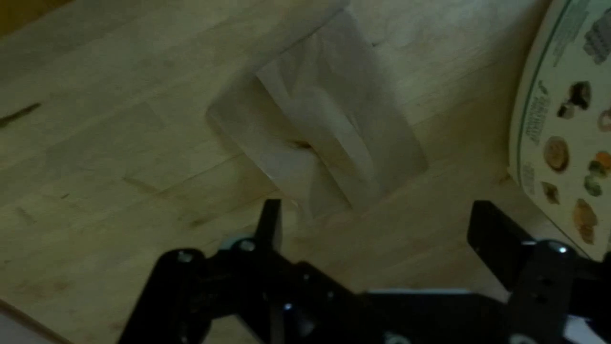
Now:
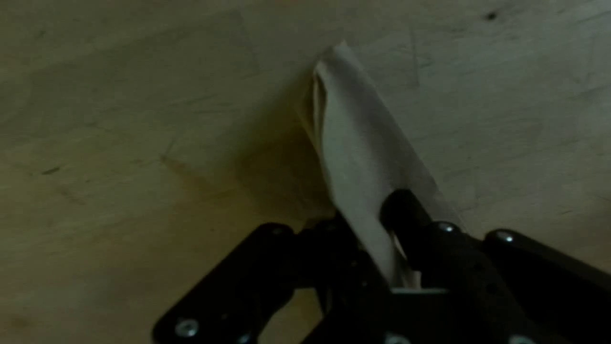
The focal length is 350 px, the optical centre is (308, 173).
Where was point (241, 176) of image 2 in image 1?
[170, 180]
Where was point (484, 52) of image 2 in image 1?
[281, 97]
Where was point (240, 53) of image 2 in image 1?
[152, 120]
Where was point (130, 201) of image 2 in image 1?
[112, 205]
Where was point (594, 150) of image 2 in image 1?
[365, 133]
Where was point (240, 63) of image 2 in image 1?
[154, 125]
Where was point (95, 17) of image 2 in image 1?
[73, 117]
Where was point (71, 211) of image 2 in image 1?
[79, 216]
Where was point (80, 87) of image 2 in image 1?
[72, 151]
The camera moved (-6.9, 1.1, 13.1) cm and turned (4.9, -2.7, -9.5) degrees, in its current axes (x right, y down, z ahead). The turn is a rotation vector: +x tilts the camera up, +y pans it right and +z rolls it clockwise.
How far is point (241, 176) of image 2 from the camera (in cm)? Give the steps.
Match in image 1: (170, 180)
Lens distortion: small
Corrected for the turn = (170, 180) rotated by (-4.9, 2.7, 9.5) degrees = (187, 188)
Shift in x = 187 - 241 = -54 px
Pixels from centre = 187 - 308 = -121 px
Depth = (focal length · move right - pixels from centre · move ahead) / shift = (350 · (-6.9) - (-121) · 13.1) / (-54) = (-2415 - (-1585.1)) / (-54) = -829.9 / (-54) = 15.4 cm
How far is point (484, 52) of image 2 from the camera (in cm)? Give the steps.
Match in image 1: (281, 97)
Lens distortion: small
Corrected for the turn = (281, 97) rotated by (-4.9, 2.7, 9.5) degrees = (308, 126)
Shift in x = 308 - 484 = -176 px
Pixels from centre = 308 - 308 = 0 px
Depth = (focal length · move right - pixels from centre · move ahead) / shift = (350 · (-6.9) - 0 · 13.1) / (-176) = (-2415 - 0) / (-176) = -2415 / (-176) = 13.7 cm
